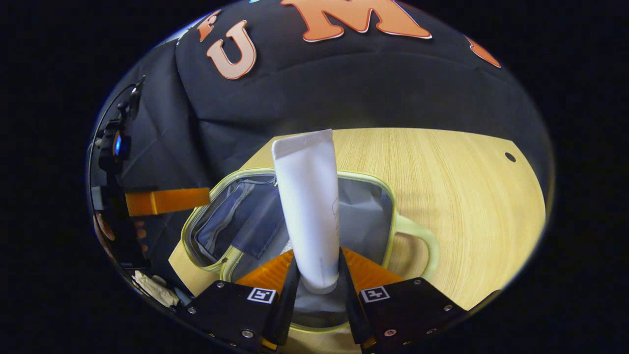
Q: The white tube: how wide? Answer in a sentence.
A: I'd estimate 3.5 centimeters.
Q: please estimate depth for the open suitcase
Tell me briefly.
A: 21.1 centimeters.
